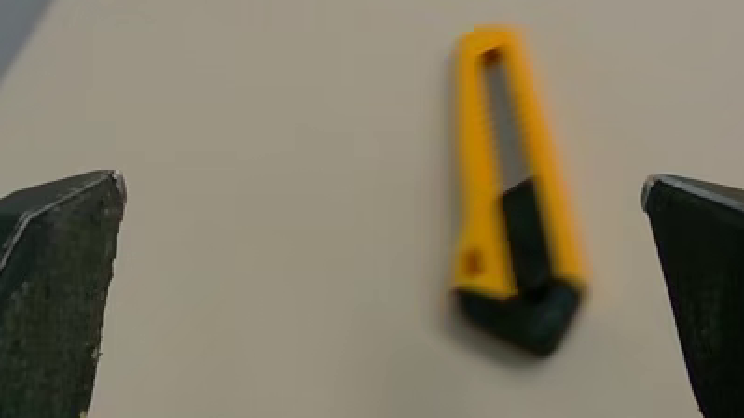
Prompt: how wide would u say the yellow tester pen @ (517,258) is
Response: The yellow tester pen @ (517,258): about 3.0 centimeters.

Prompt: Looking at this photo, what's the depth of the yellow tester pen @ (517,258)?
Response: It's roughly 19.9 centimeters from the lens.

